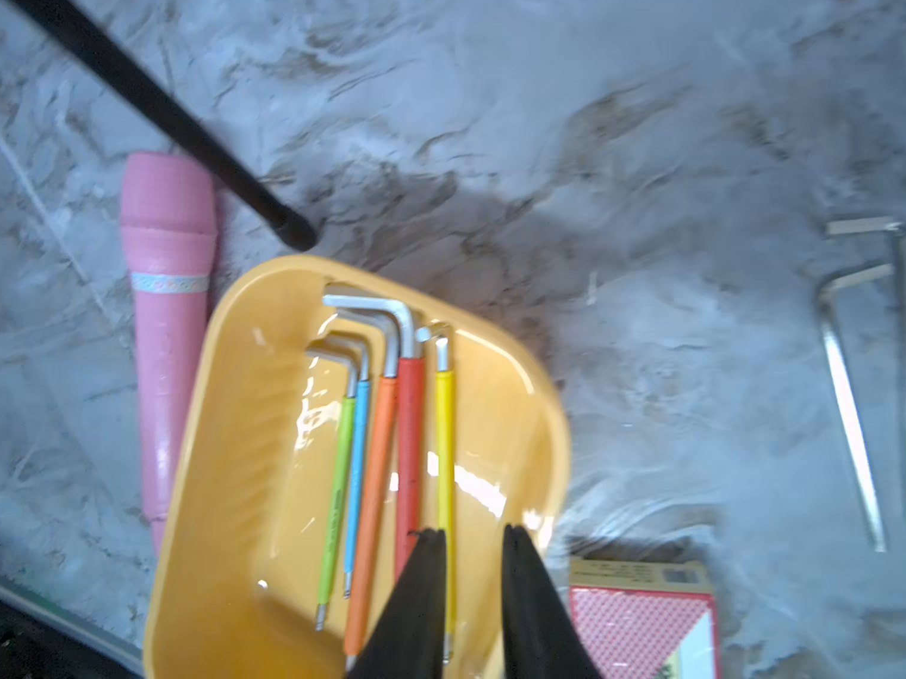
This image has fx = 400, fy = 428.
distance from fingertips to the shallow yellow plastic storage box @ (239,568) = 21.6 cm
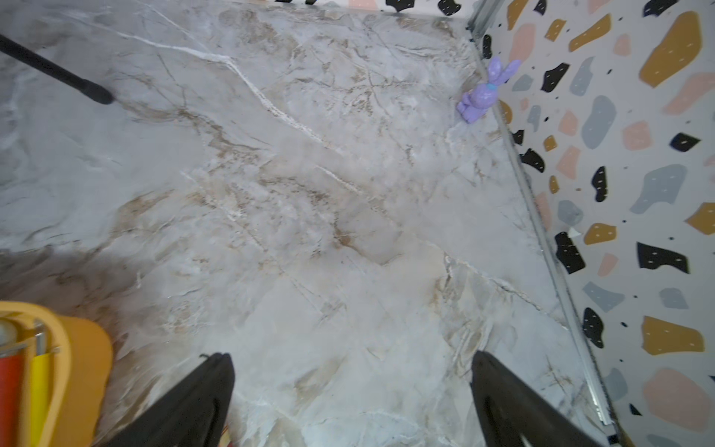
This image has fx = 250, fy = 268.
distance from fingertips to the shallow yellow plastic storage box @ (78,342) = 22.4 cm
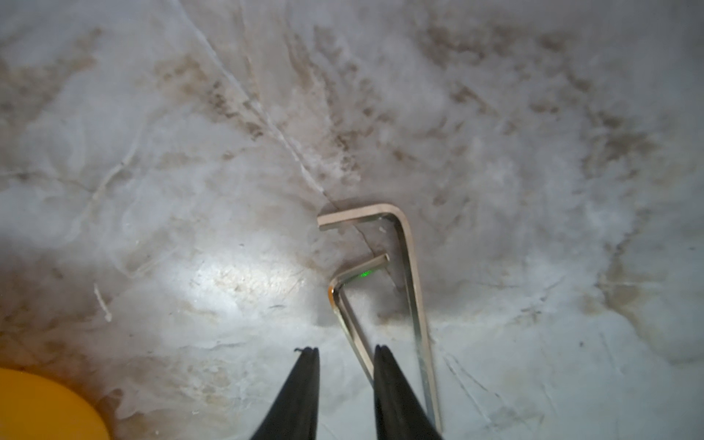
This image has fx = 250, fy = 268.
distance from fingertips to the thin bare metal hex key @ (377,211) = 5.4 cm
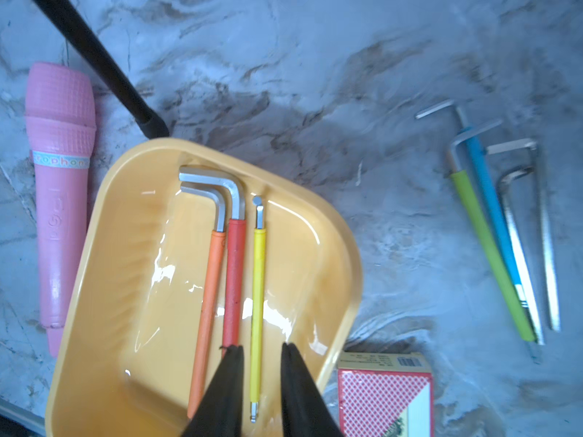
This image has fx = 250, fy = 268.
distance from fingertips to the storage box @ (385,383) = 13.4 cm
